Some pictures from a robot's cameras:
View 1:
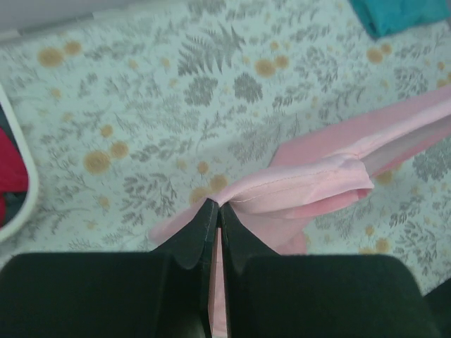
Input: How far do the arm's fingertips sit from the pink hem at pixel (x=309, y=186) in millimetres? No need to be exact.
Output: Looks like 54 millimetres.
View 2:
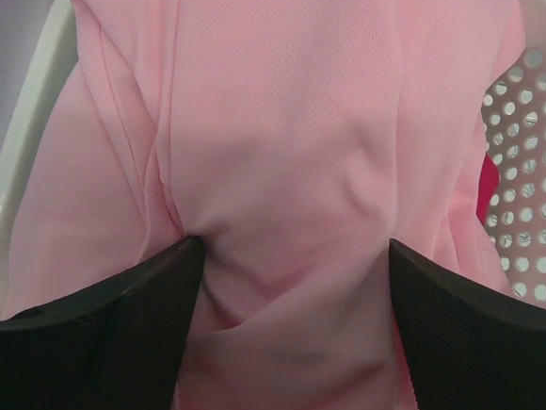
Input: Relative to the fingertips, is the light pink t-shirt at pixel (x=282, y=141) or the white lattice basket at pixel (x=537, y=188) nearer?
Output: The light pink t-shirt is the closer one.
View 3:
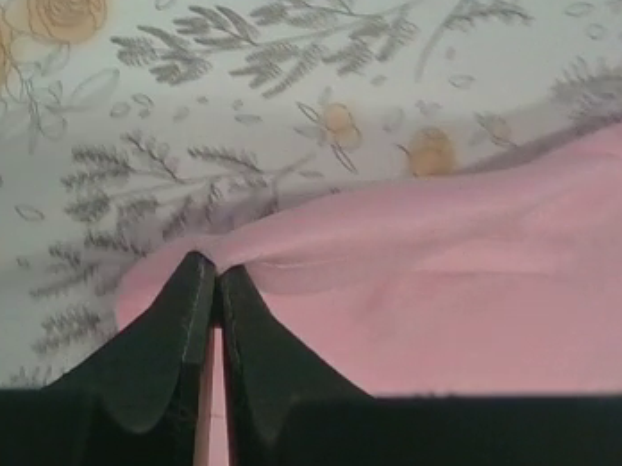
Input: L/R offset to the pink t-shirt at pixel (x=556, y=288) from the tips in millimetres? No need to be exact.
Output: About 136 millimetres to the right, I think.
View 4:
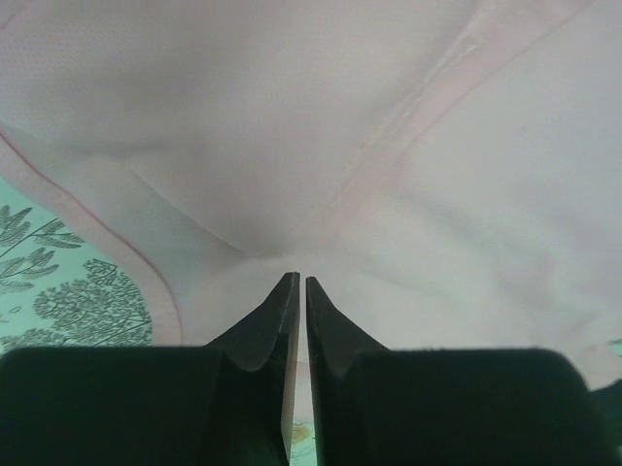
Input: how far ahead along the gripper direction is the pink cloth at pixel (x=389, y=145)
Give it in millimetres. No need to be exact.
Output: About 41 millimetres, forward only.
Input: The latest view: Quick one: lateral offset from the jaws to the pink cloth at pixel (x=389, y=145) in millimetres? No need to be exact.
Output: Maybe 35 millimetres to the right.
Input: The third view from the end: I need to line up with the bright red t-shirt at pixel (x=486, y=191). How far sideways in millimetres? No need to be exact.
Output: About 96 millimetres to the right.
